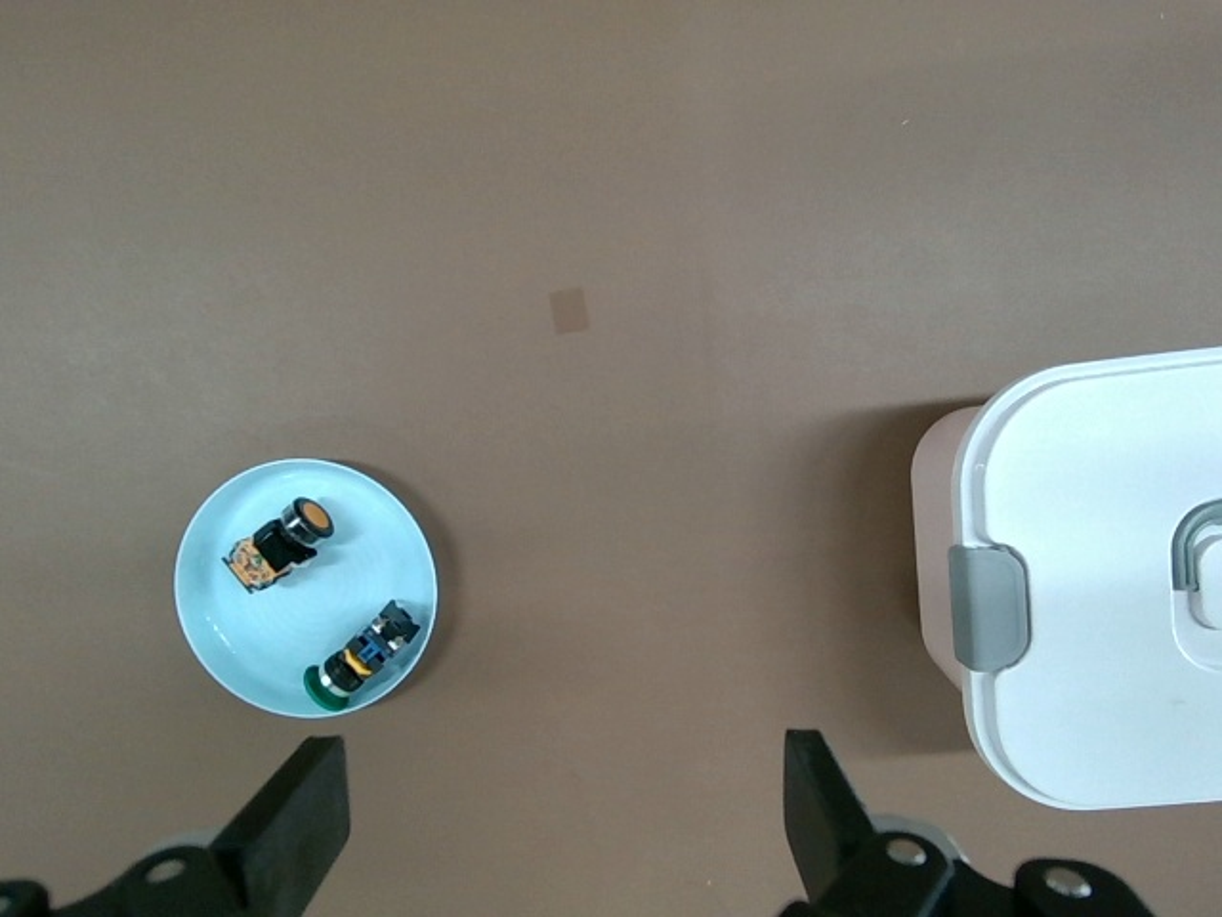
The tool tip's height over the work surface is 14.4 inches.
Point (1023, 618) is 6.1 inches above the work surface.
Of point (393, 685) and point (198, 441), point (198, 441) is lower.
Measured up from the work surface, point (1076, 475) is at 6.1 inches.
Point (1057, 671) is 6.1 inches above the work surface.
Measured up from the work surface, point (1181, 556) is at 6.0 inches.
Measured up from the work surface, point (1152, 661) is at 6.0 inches.
